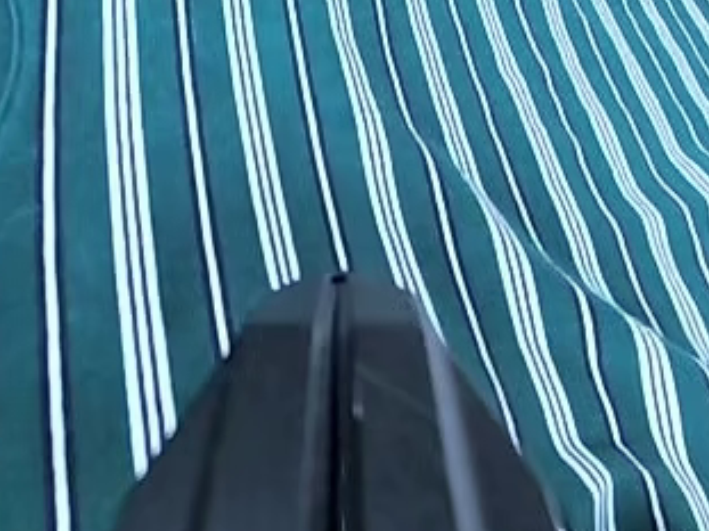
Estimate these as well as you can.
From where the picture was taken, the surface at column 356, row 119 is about two hundred nineteen millimetres away.
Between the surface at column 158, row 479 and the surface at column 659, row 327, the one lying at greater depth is the surface at column 659, row 327.
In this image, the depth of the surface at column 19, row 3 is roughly one hundred eighty-one millimetres.
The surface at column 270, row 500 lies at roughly sixty-six millimetres from the camera.
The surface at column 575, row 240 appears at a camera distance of two hundred forty millimetres.
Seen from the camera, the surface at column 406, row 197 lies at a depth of two hundred twelve millimetres.
